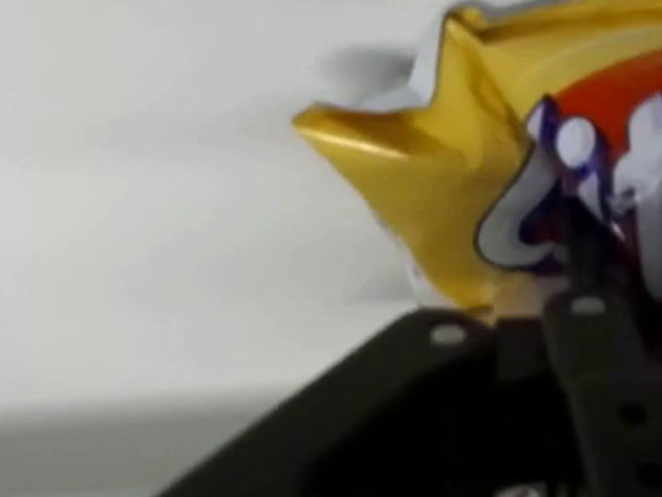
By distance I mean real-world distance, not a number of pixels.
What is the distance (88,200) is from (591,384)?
0.531 ft

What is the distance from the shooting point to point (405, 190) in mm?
167

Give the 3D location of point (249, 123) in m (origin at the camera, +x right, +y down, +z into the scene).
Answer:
(-0.017, -0.026, 0.208)

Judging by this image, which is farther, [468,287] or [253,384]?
[253,384]

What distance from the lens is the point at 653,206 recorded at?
5.63 inches

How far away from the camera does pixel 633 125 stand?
0.14 meters

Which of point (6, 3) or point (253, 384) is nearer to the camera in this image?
point (6, 3)

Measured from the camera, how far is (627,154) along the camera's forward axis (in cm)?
14.4

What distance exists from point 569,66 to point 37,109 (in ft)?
0.37

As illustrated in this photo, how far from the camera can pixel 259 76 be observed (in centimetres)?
19.4

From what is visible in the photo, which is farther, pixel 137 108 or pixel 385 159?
pixel 137 108

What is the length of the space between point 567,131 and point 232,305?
0.496ft

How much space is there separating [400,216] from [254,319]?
12.4 centimetres

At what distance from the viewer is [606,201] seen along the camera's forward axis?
14.6 centimetres

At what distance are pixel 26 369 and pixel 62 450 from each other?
7.0cm

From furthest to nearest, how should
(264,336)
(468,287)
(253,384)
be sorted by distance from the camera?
(253,384), (264,336), (468,287)

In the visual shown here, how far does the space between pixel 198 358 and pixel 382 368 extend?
0.668 feet

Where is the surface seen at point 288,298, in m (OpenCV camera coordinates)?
(-0.011, 0.013, 0.275)

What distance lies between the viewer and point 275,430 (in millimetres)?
105

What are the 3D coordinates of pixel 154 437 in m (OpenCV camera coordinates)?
(-0.062, 0.067, 0.371)

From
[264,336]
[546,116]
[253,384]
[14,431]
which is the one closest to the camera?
[546,116]

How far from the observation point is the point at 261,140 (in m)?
0.21

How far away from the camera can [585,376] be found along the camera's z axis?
0.10 metres
